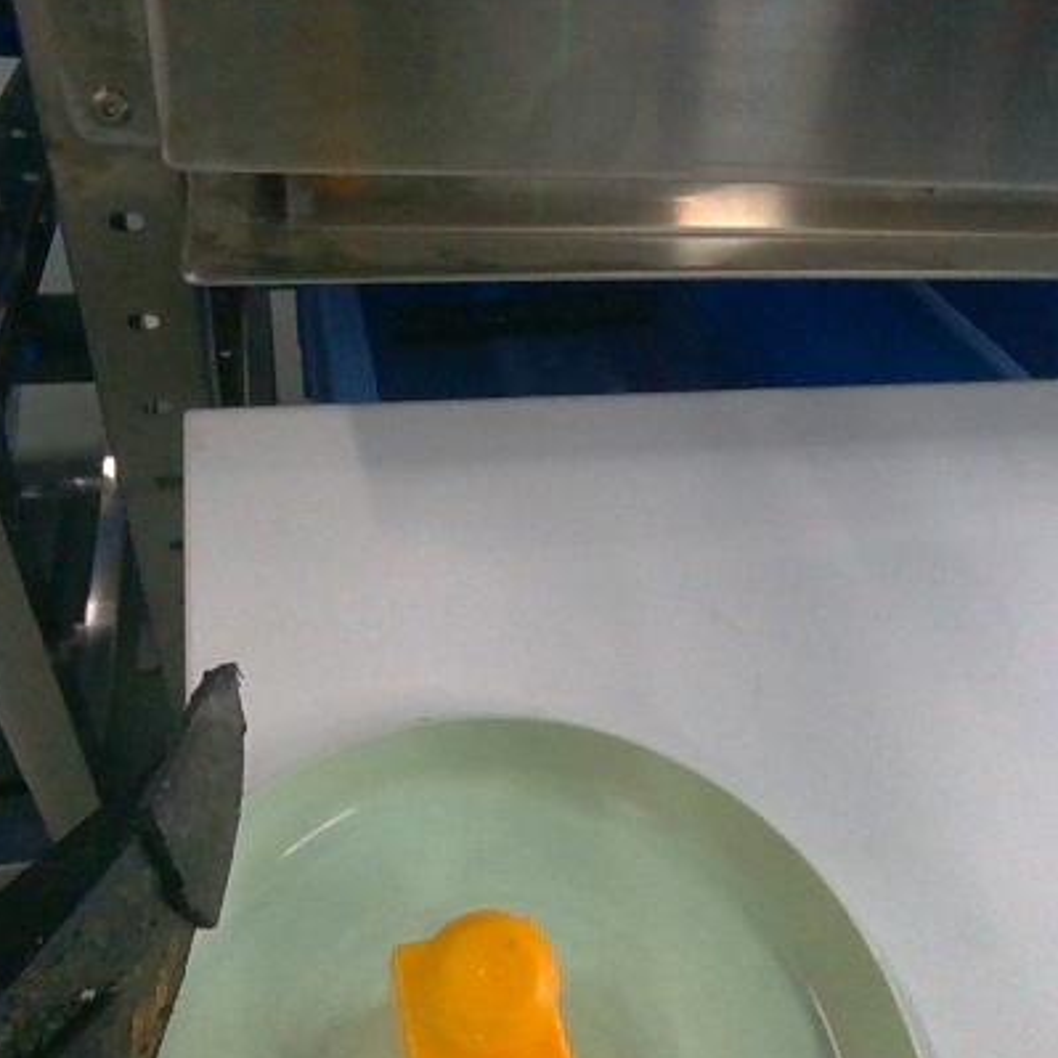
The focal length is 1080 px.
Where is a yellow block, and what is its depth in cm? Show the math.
Pixel: (491, 1051)
Edges: (401, 1054), (563, 1029)
Size in pixels = √((563 - 401)² + (1054 - 1029)²) = 164 px
Physical size ≈ 3.1 cm
Distance from the camera = focal length · physical size / size in pixels = 1080 · 3.1 / 164 = 20.4 cm
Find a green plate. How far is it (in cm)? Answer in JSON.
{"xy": [764, 947], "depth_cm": 26.3}
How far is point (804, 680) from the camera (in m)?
0.339
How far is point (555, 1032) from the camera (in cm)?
20.4
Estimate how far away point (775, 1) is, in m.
0.272
